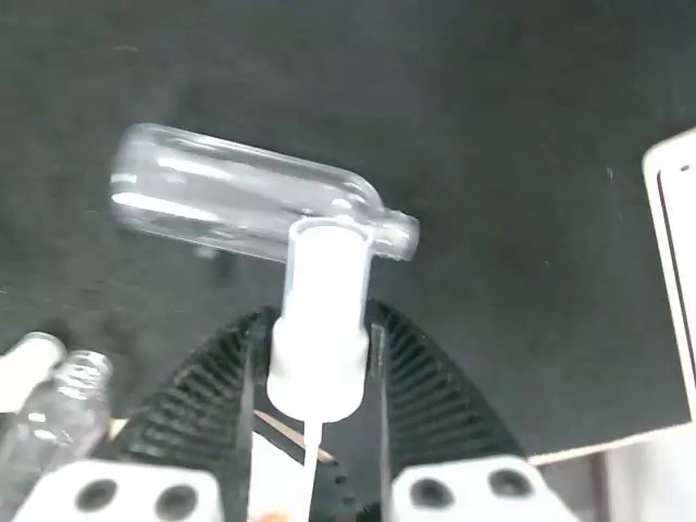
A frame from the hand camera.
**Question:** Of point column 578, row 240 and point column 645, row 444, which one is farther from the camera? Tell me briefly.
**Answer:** Point column 645, row 444 is more distant.

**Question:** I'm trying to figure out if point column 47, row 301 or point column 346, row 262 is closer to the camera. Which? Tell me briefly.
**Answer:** The closer one is point column 346, row 262.

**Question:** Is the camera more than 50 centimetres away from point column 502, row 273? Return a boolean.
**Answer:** false

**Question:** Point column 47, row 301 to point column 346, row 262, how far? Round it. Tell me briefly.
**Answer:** I get 19 centimetres.

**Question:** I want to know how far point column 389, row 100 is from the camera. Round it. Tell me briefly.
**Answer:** About 20 centimetres.

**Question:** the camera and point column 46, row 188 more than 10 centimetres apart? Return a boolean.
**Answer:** true

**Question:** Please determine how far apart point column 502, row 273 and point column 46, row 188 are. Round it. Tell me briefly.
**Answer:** Straight line: 21 centimetres.

